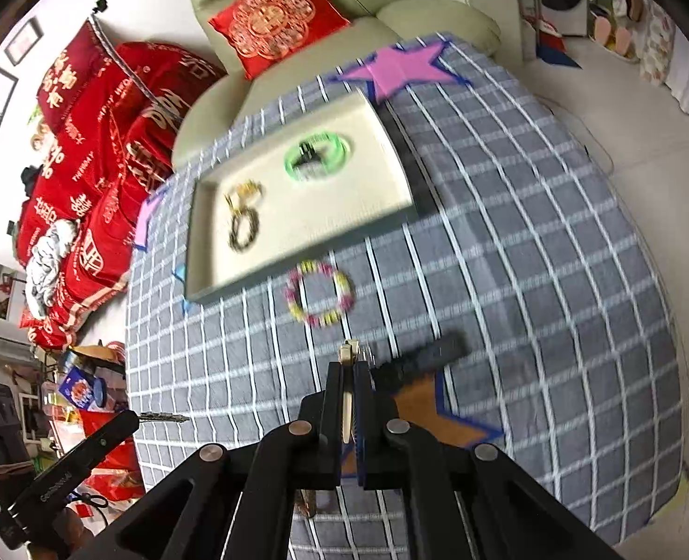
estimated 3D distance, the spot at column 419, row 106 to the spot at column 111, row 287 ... 1795 millimeters
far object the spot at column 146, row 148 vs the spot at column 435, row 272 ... The spot at column 146, row 148
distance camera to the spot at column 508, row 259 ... 223 millimeters
